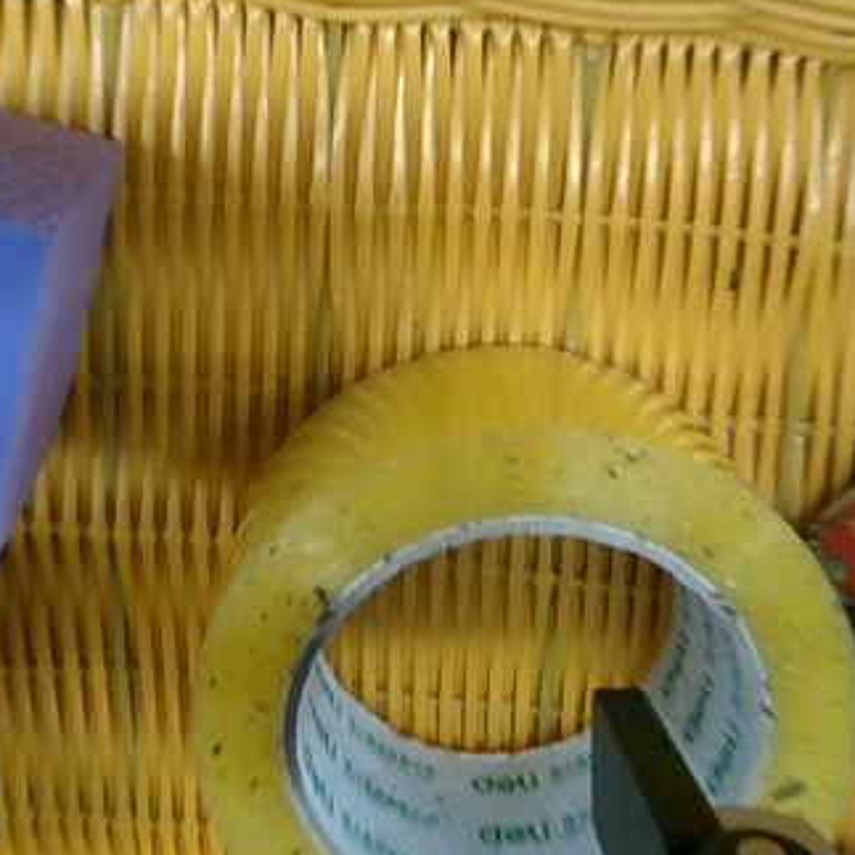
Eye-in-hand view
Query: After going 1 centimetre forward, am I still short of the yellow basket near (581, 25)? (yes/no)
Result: yes
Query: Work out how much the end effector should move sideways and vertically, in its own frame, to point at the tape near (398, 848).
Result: right: 1.8 centimetres, down: 4.1 centimetres
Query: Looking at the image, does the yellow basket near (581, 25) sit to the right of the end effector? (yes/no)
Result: yes
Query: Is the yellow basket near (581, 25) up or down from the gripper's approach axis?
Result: up
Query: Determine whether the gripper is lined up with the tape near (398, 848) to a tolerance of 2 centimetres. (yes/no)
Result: no
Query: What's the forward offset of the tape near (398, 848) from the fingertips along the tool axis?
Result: 2.6 centimetres
